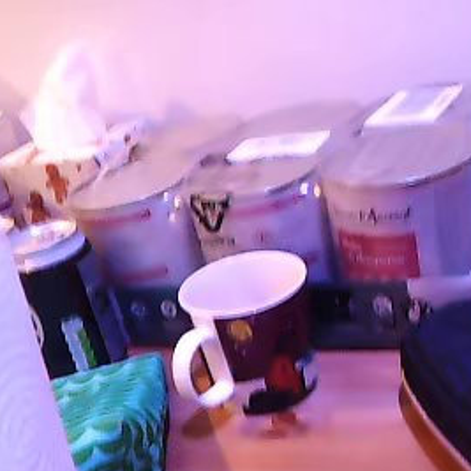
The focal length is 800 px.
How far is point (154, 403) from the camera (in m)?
0.484
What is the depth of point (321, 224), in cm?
52.5
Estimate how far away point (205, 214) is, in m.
0.541
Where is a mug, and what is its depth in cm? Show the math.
Position in the image: (244, 300)
Edges: (233, 256), (248, 414)
Size in pixels = sqrt((248 - 233)**2 + (414 - 256)**2) = 159 px
Real size ~ 10.5 cm
Distance = focal length * real size / size in pixels = 800 * 10.5 / 159 = 52.8 cm
